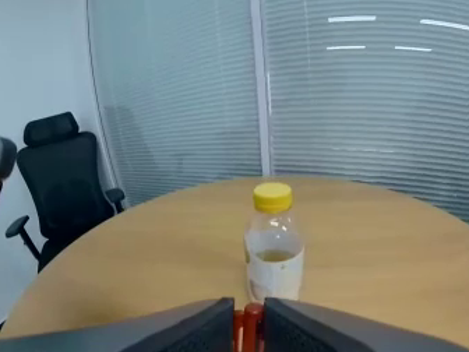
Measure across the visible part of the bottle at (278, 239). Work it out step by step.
Physical size ≈ 6.2 cm
Edges: (244, 243), (300, 238)
Size in the image = √((300 − 244)² + (243 − 238)²) = 56 px
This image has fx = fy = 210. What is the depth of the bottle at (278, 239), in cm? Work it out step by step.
Distance = focal length × physical size ÷ size in the image = 210 × 6.2 ÷ 56 = 23.2 cm
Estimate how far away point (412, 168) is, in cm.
64.0
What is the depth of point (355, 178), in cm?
74.6
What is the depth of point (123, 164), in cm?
126.6
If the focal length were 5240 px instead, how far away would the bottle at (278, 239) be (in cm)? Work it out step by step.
Distance = focal length × physical size ÷ size in the image = 5240 × 6.2 ÷ 56 = 580.1 cm
